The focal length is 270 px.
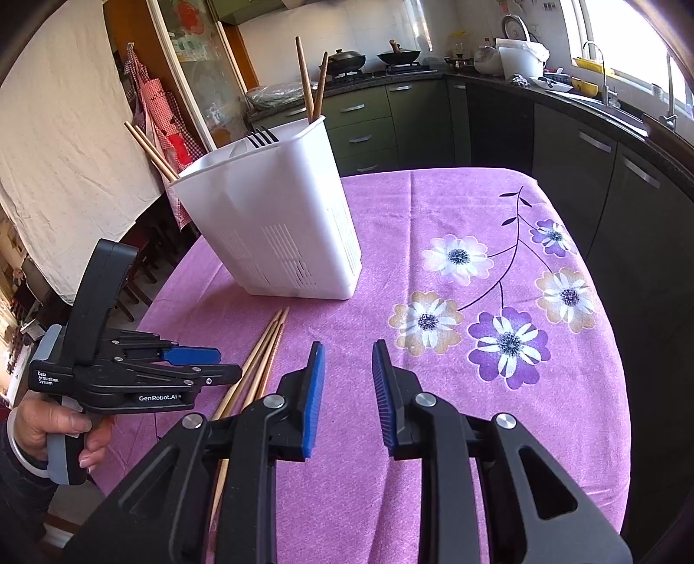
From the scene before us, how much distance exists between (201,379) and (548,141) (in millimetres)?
1073

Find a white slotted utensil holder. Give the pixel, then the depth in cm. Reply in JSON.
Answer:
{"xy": [277, 230], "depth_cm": 19.9}

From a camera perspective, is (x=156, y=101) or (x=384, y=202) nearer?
(x=384, y=202)

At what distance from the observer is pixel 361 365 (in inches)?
8.07

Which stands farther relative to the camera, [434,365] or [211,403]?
[211,403]

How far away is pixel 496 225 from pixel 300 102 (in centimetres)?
158.2

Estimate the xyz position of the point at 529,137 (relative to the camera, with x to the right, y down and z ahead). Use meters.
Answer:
(0.699, -0.564, 0.713)

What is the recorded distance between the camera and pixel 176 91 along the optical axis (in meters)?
0.779

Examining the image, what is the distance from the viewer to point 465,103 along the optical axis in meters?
1.110

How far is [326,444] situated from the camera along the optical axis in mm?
167

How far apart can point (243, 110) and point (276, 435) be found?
1.895 m

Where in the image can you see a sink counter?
(607, 109)

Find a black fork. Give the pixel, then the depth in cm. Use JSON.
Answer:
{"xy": [265, 135], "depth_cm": 19.6}

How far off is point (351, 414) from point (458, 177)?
36.1 centimetres

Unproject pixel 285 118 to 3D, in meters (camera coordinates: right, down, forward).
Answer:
(-0.375, -1.053, 1.413)

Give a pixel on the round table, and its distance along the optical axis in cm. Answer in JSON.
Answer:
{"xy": [477, 398], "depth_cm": 16.0}

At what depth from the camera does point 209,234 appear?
8.86 inches

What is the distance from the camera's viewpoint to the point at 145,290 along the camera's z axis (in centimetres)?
184.4

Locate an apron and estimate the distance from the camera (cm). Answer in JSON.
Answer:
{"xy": [156, 109], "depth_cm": 77.4}

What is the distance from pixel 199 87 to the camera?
90.2 cm

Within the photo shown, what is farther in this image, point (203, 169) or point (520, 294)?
point (520, 294)

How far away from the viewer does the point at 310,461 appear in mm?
160
